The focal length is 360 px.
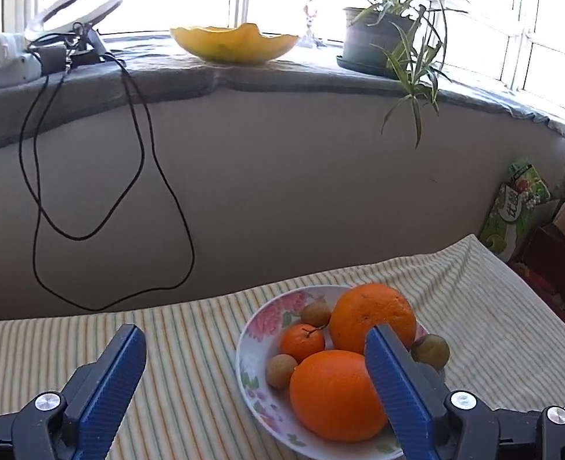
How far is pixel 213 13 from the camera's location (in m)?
1.029

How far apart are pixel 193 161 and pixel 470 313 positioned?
0.399 metres

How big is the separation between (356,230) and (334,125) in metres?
0.217

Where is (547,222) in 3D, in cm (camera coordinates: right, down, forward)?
(70.8, -2.2, 76.1)

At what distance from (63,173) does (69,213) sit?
2.38 inches

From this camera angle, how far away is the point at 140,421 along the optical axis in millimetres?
227

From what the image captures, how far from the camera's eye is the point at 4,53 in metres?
0.298

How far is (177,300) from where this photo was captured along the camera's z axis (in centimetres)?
57.7

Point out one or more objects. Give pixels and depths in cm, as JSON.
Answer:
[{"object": "yellow dish", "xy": [234, 43], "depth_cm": 39.8}, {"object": "potted plant", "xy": [385, 34], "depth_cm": 50.0}, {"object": "flowered white bowl", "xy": [257, 371], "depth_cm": 25.9}, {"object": "grey windowsill", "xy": [176, 81], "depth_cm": 39.5}]

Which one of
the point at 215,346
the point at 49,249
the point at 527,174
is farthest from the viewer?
the point at 527,174

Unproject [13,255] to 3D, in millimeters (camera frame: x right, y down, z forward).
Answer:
(-385, 36, 408)

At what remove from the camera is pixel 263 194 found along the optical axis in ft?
1.752

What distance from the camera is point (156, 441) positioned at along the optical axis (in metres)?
0.217

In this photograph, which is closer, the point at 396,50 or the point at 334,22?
the point at 396,50

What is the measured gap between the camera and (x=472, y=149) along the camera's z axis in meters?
0.674

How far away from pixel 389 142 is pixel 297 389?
467 millimetres

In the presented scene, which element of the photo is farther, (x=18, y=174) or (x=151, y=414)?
(x=18, y=174)

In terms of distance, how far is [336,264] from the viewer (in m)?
0.686
